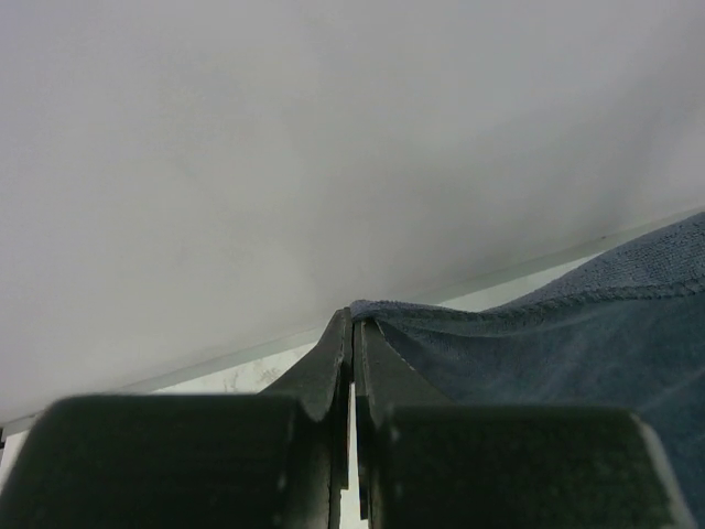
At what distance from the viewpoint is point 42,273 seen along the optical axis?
1.117 feet

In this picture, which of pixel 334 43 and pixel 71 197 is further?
pixel 71 197

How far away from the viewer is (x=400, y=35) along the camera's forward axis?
0.26 metres

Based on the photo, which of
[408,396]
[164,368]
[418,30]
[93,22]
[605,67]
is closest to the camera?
[408,396]

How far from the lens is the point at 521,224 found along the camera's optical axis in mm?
447

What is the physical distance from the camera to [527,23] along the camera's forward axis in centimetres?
27.6

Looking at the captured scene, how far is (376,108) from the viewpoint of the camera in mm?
299

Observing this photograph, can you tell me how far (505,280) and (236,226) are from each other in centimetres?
31.3

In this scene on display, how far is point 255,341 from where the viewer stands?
19.55 inches

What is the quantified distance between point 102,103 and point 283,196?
0.440ft

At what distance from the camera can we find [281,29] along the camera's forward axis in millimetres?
243

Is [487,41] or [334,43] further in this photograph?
[487,41]

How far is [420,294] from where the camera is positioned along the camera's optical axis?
1.666ft

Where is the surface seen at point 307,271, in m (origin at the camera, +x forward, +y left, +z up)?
(0.422, 0.050, -0.005)

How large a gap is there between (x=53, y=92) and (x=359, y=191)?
0.21 metres

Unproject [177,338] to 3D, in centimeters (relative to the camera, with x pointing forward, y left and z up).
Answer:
(45.7, 19.3, -7.7)

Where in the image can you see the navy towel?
[551,353]

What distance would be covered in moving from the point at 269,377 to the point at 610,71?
428 mm

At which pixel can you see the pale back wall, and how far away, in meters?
(331,142), 0.311 meters
